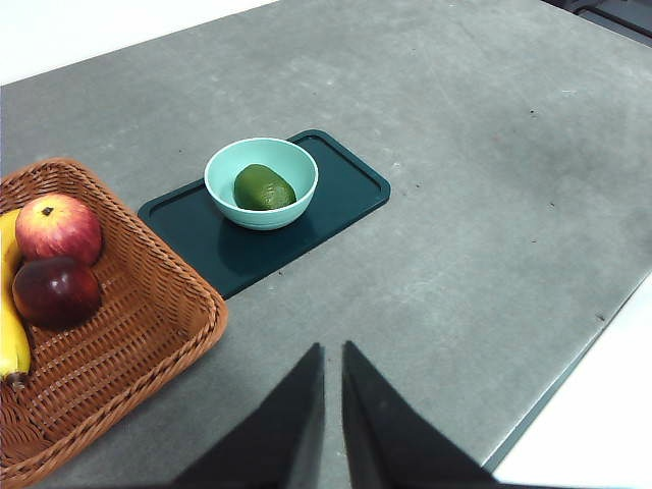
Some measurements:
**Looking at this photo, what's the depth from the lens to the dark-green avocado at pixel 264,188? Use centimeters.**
About 48.7 centimeters.

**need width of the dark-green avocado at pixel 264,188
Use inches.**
About 2.5 inches, judging by the image.

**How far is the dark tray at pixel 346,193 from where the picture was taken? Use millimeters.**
I'd say 556 millimeters.

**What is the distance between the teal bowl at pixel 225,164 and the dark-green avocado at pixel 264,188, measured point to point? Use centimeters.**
They're about 5.8 centimeters apart.

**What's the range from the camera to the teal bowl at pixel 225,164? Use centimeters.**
Estimated at 50.9 centimeters.

